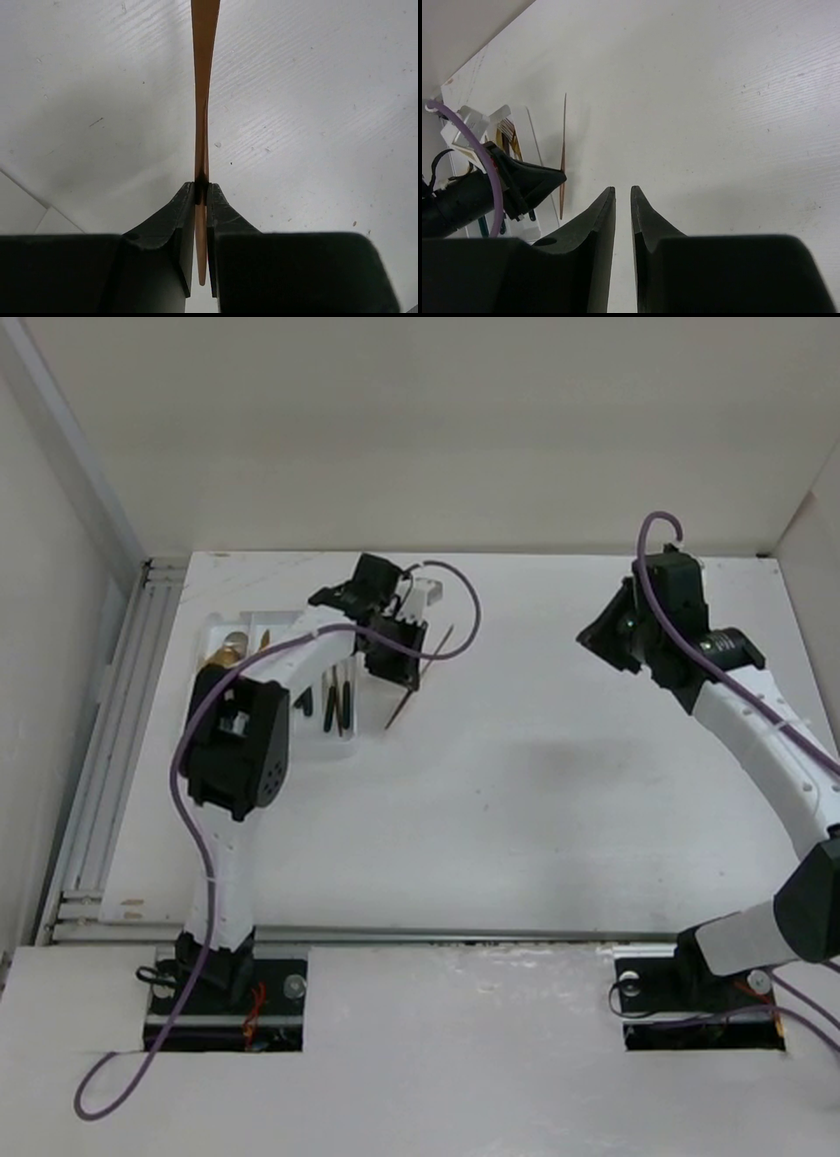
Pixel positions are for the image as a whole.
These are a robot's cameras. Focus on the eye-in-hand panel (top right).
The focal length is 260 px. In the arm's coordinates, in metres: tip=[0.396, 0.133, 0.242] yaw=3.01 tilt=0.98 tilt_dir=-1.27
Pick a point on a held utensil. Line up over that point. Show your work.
Held utensil: at (562, 156)
Going straight down, the gripper lands at: (718, 168)
Error right in the image ≈ -0.275 m
Error up in the image ≈ 0.017 m
Image right, in the arm's axes = (cos(yaw), sin(yaw)) = (cos(3.01), sin(3.01)) = (-0.991, 0.131)
Image up, in the arm's axes = (-sin(yaw), cos(yaw)) = (-0.131, -0.991)
Move = error right × image right + error up × image up = -0.275 × (-0.991, 0.131) + 0.017 × (-0.131, -0.991) = (0.270, -0.053) m
Target = tip + move = (0.396, 0.133) + (0.270, -0.053) = (0.666, 0.080) m
Length of the move = √(0.270² + (-0.053)²) = 0.275 m
Lined up before the move (within 0.02 m)? 0.275 ≥ 0.02, so no
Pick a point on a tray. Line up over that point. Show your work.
Tray: at (532, 147)
Going straight down, the gripper lands at: (718, 168)
Error right in the image ≈ -0.342 m
Error up in the image ≈ 0.036 m
Image right, in the arm's axes = (cos(yaw), sin(yaw)) = (cos(3.01), sin(3.01)) = (-0.991, 0.131)
Image up, in the arm's axes = (-sin(yaw), cos(yaw)) = (-0.131, -0.991)
Move = error right × image right + error up × image up = -0.342 × (-0.991, 0.131) + 0.036 × (-0.131, -0.991) = (0.334, -0.080) m
Target = tip + move = (0.396, 0.133) + (0.334, -0.080) = (0.730, 0.053) m
Length of the move = √(0.334² + (-0.080)²) = 0.343 m
Lined up before the move (within 0.02 m)? 0.343 ≥ 0.02, so no
